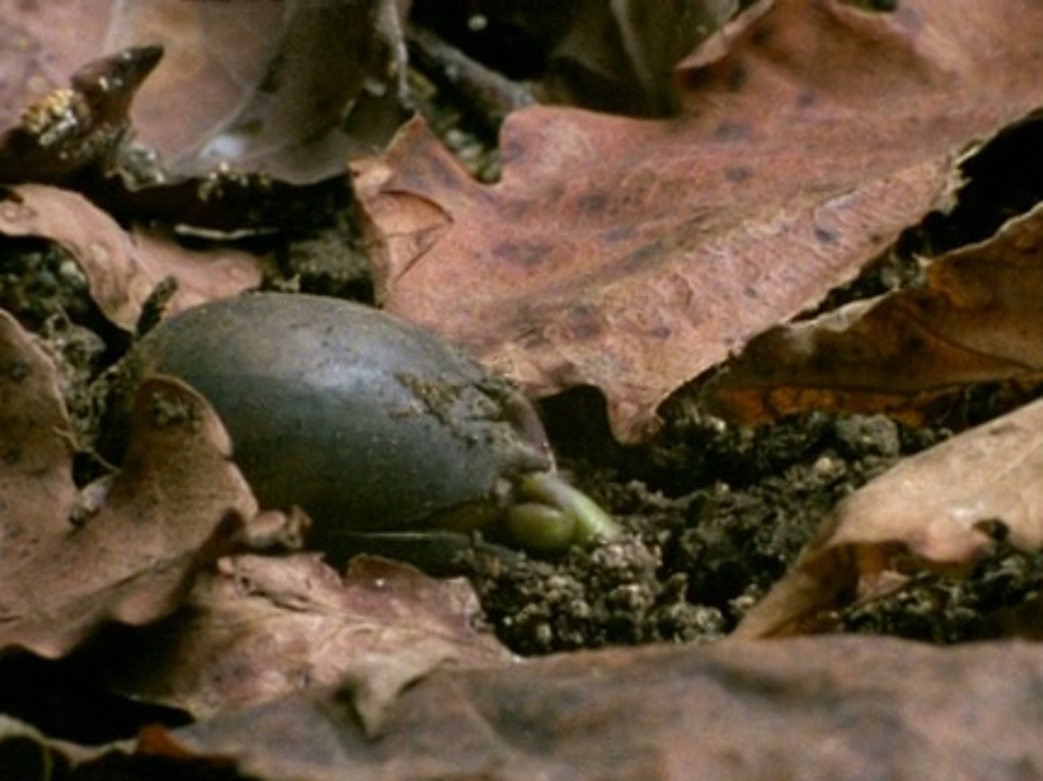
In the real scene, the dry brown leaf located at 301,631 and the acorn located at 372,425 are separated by 0.7 inches, point to point.
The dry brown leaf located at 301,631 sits 7.2 inches from the camera.
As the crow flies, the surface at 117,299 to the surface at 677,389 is 1.6 inches.
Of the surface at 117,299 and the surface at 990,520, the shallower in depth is the surface at 990,520.
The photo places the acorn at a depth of 7.8 inches.
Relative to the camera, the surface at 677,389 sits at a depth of 8.3 inches.
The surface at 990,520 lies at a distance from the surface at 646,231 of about 2.3 inches.
